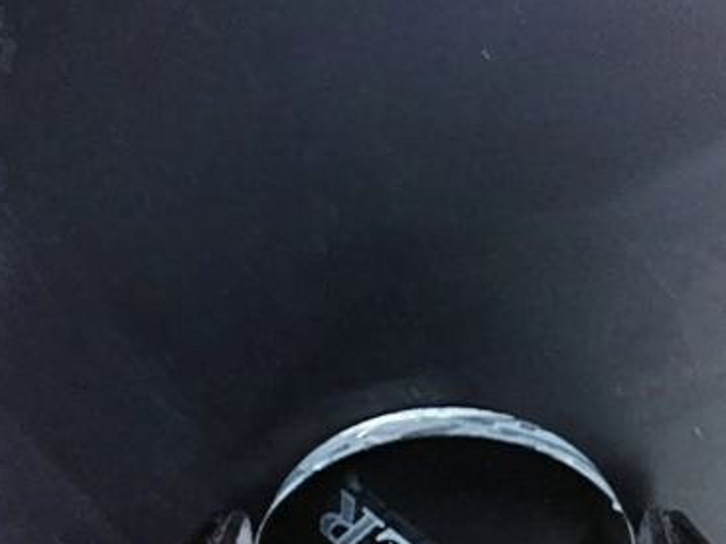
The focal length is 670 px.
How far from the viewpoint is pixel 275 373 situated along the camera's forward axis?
0.096 metres

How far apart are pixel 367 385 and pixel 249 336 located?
18 mm

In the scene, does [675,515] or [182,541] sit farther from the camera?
[182,541]

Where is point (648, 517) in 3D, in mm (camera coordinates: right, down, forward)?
(39, 36, 85)

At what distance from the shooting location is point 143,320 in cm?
9.6

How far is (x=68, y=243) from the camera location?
9.5 cm

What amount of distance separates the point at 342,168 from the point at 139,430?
0.051 m

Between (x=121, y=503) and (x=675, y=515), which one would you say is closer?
(x=675, y=515)

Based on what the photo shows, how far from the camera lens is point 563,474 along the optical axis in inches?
3.59

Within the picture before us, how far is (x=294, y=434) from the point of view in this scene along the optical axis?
0.097 m

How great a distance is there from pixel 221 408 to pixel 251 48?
0.052 metres

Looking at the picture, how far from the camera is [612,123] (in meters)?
0.086

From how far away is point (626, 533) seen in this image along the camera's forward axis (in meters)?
0.091

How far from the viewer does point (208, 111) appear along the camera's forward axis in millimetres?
90

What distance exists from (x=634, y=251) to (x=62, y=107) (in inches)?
3.38

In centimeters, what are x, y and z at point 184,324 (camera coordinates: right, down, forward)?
(-2.6, 0.8, 9.6)

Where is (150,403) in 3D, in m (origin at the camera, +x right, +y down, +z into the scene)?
(-0.032, 0.020, 0.098)

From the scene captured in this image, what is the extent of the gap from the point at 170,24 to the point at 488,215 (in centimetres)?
5.2

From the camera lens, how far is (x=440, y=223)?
0.090 metres
